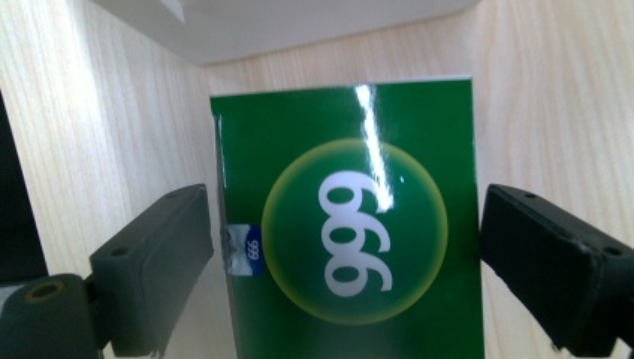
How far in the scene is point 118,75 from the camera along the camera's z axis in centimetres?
16.6

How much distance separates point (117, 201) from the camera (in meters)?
0.17

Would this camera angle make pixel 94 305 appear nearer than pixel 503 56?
Yes

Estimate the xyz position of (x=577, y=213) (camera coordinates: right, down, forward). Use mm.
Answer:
(138, 18, 170)

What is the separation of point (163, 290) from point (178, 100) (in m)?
0.12

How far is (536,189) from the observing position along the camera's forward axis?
0.555ft

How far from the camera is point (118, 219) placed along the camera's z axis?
0.17 meters

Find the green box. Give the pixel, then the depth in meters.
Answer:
[347,225], 0.095 meters

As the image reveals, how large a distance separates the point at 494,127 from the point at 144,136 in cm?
18.1

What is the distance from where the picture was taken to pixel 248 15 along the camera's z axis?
11.3cm

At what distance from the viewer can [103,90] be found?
16.6 centimetres

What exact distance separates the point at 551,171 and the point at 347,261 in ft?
0.45

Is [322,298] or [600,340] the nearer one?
[600,340]

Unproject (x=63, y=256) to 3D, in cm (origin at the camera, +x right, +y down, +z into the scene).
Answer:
(-13.5, 4.1, 17.2)

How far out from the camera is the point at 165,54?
16.5 cm

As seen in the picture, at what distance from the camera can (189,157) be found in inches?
6.63

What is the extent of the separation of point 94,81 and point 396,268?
173 millimetres

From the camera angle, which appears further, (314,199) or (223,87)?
(223,87)
